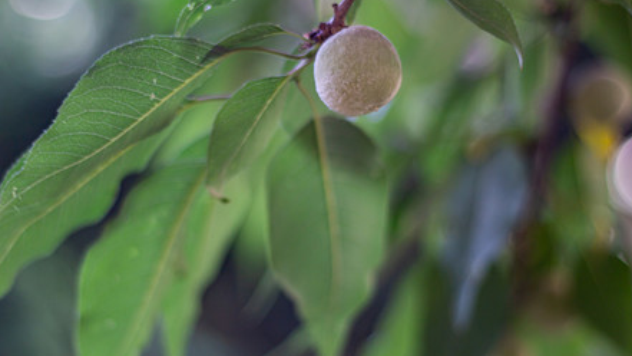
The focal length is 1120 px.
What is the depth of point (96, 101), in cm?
32.6
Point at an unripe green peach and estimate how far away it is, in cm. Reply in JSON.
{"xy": [357, 71], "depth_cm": 30.8}
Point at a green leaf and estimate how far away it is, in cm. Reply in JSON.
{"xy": [78, 164], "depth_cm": 33.1}
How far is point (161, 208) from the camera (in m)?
0.437
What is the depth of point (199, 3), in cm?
32.2
